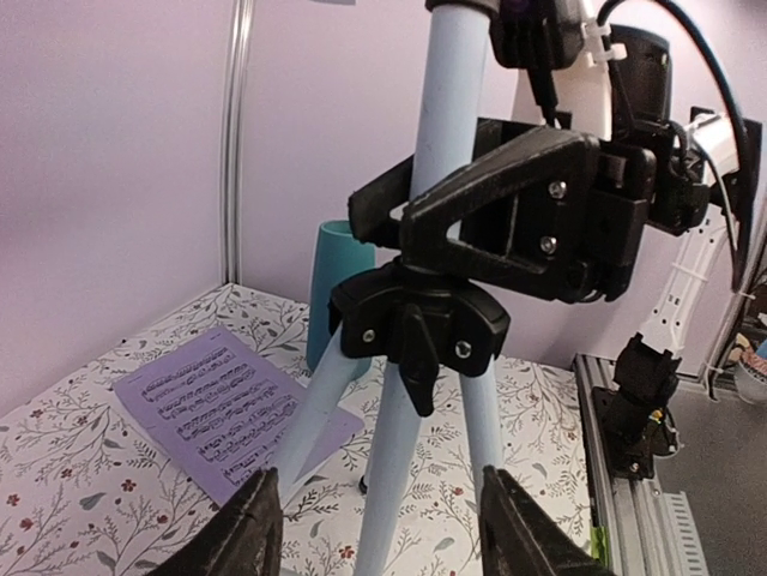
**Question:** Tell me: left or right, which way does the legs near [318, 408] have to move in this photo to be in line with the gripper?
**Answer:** right

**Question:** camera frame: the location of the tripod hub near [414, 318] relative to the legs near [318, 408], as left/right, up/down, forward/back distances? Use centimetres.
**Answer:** 3.2 to the right; 3.4 up; 1.6 back

